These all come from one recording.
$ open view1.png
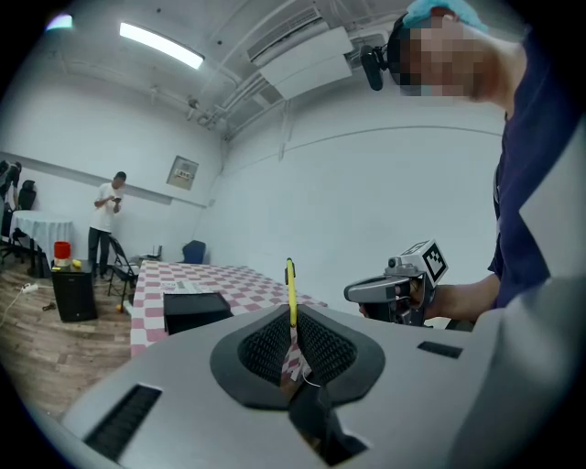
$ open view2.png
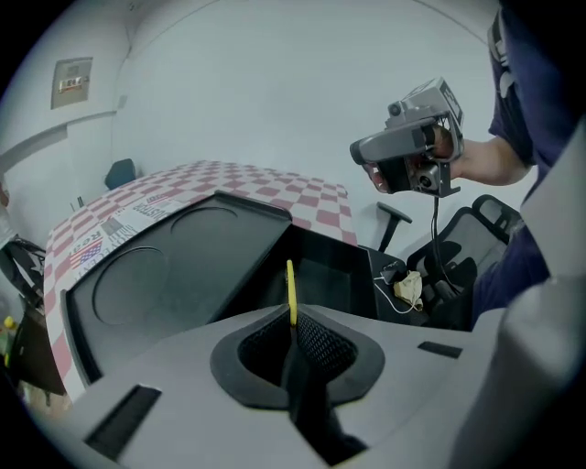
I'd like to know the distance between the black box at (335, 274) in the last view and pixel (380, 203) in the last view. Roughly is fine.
A string stretched from the black box at (335, 274) in the last view to pixel (380, 203) in the last view would measure 0.7 meters.
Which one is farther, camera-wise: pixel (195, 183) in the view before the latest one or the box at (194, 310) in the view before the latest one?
Measured from the camera, the farther of pixel (195, 183) in the view before the latest one and the box at (194, 310) in the view before the latest one is pixel (195, 183) in the view before the latest one.
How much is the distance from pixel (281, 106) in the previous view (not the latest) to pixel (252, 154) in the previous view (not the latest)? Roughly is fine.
A string stretched from pixel (281, 106) in the previous view (not the latest) to pixel (252, 154) in the previous view (not the latest) would measure 0.9 meters.
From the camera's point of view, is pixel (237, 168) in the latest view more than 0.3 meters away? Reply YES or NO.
YES
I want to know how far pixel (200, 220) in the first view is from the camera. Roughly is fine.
The camera is separated from pixel (200, 220) in the first view by 2.4 meters.
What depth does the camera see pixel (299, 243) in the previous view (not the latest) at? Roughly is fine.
From the lens, pixel (299, 243) in the previous view (not the latest) is about 1.1 meters away.
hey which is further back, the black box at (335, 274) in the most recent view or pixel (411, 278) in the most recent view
Between the black box at (335, 274) in the most recent view and pixel (411, 278) in the most recent view, the more distant from the lens is pixel (411, 278) in the most recent view.
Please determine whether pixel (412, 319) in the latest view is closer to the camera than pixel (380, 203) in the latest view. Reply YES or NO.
YES
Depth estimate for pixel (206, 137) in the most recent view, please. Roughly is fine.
The camera's distance to pixel (206, 137) in the most recent view comes out to 0.7 meters.
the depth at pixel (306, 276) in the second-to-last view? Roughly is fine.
The scene depth at pixel (306, 276) in the second-to-last view is 1.0 meters.
